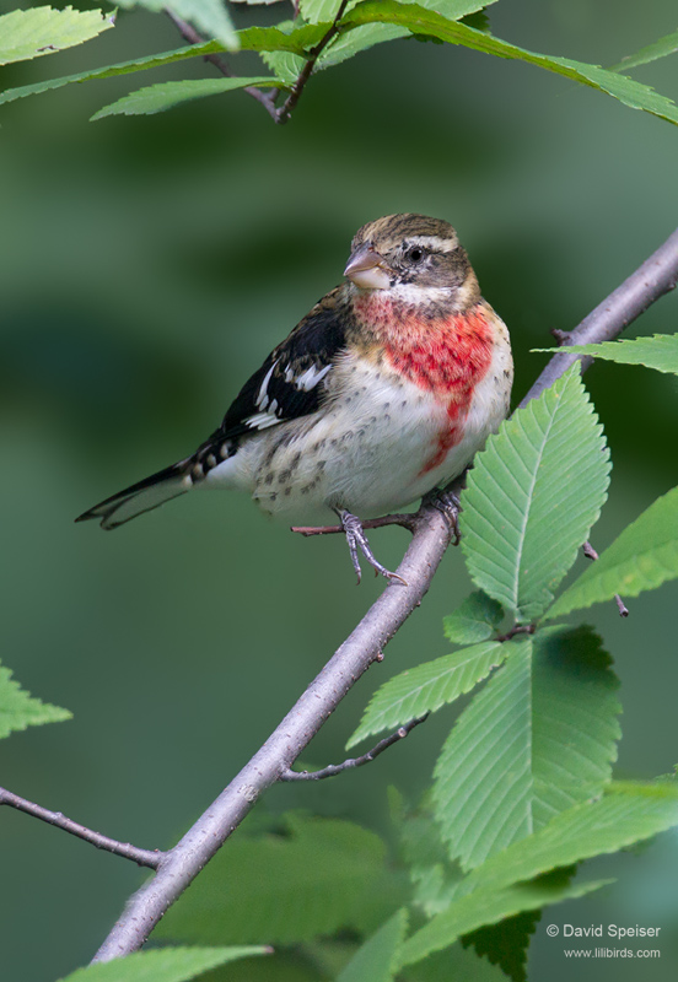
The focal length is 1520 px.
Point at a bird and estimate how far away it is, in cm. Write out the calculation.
Pixel: (359, 393)
Edge pixels: (101, 525), (477, 293)
Size in pixels = sqrt((477 - 101)^2 + (525 - 293)^2) = 442 px
True size: about 12.3 cm
Depth = focal length * true size / size in pixels = 1520 * 12.3 / 442 = 42.3 cm
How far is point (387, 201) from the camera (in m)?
0.49
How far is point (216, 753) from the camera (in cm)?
50.1
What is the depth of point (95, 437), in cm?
49.0
